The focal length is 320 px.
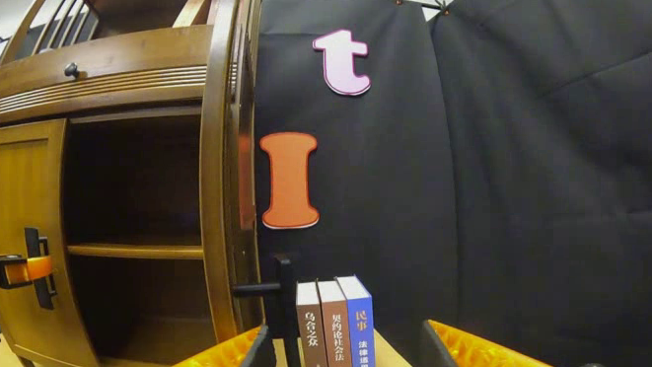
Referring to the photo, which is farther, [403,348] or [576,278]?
[403,348]

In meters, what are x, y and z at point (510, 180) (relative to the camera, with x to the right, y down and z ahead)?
(0.518, -0.010, 0.779)

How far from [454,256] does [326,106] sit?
70.5cm

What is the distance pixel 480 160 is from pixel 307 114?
58.6cm

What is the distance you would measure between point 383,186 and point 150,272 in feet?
2.475

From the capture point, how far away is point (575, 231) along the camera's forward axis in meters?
0.547

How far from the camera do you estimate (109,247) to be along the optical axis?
0.398 m

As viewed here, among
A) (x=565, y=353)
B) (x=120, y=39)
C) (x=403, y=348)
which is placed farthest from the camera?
(x=403, y=348)

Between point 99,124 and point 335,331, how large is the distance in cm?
54.6

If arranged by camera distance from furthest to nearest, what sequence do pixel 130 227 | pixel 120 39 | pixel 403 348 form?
pixel 403 348, pixel 130 227, pixel 120 39

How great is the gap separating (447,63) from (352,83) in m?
0.400

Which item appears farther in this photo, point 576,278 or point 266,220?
point 266,220

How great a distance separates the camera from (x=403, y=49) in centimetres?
107.9

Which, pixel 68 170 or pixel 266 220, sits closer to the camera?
pixel 68 170

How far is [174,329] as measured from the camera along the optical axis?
26.13 inches

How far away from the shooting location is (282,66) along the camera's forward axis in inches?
39.24

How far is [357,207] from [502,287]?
0.522 metres

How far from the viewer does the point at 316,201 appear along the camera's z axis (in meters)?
0.956

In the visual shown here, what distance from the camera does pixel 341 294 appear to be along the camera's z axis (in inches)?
19.74

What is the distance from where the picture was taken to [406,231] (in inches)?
37.96

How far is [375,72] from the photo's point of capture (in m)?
1.045

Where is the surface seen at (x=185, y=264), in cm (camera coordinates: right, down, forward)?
(-37.4, 24.6, 75.7)

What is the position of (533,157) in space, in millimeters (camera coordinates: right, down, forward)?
(543, -77, 697)
